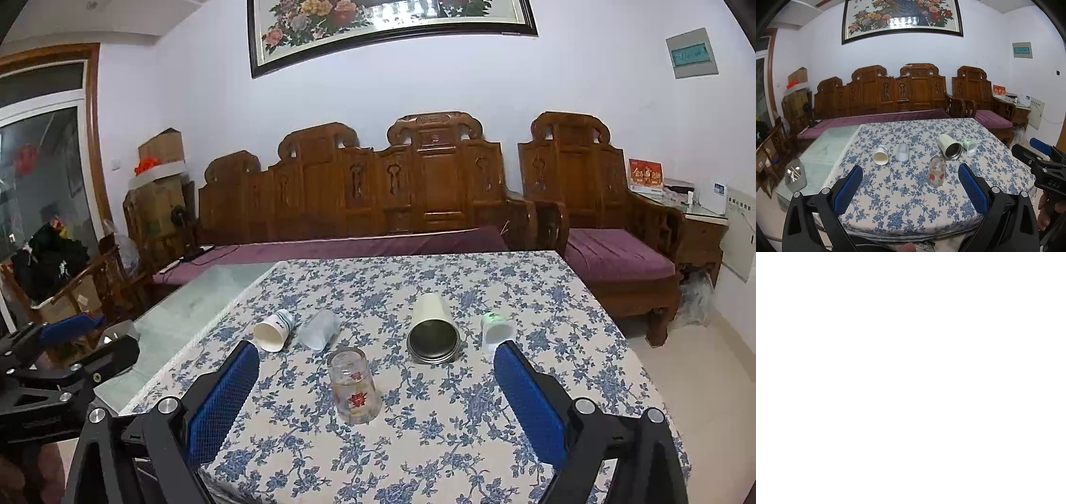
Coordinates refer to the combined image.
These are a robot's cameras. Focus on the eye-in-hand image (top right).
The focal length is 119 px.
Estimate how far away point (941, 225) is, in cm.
26.3
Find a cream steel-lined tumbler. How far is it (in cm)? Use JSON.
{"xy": [949, 146], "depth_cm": 53.6}
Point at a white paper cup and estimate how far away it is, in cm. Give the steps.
Position in the image: (881, 156)
Opposite edges: (879, 145), (881, 165)
Size in the image = sqrt((881 - 879)**2 + (165 - 145)**2) = 20 px
Real size ~ 9.3 cm
Distance = focal length * real size / size in the image = 119 * 9.3 / 20 = 55.3 cm
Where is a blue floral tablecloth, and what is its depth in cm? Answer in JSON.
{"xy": [903, 203], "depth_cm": 34.3}
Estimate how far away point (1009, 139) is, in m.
1.164
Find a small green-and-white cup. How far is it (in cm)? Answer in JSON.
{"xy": [969, 146], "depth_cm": 54.4}
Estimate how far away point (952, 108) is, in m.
1.326
